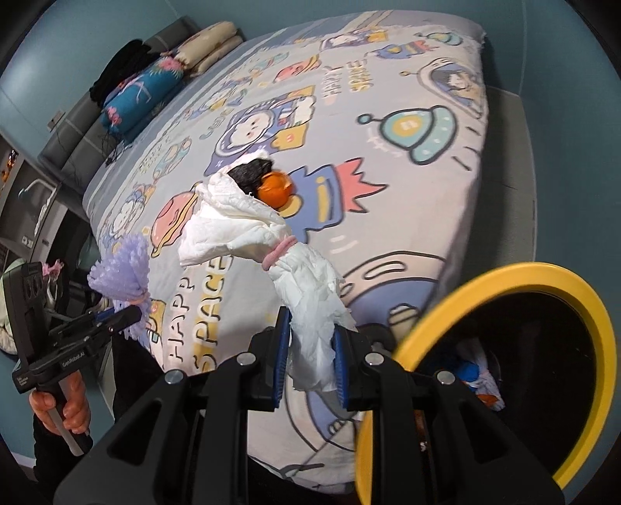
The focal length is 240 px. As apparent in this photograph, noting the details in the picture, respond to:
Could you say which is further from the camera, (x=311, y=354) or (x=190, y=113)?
(x=190, y=113)

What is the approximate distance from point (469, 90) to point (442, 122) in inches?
7.11

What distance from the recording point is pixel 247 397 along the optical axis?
0.210 ft

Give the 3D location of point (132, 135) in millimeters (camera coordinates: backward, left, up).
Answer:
(-1098, 1171, 767)

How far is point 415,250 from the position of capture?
24.8 cm

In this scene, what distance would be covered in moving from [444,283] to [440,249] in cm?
3.8

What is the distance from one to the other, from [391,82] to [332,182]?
30.2cm

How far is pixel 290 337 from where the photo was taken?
11.0 cm

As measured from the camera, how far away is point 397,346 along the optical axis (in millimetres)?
214

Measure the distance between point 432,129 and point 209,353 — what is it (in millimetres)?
465

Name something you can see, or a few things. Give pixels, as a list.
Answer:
- yellow-rimmed black trash bin (504,373)
- pink band (279,253)

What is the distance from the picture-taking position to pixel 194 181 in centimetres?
49.0

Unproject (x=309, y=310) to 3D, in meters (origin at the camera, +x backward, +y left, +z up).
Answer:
(-0.108, 0.000, -0.027)

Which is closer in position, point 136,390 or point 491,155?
point 136,390

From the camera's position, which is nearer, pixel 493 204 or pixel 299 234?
pixel 299 234

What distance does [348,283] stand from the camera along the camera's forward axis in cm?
25.7

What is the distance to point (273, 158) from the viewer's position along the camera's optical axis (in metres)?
0.41

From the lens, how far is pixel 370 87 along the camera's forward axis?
1.322 ft
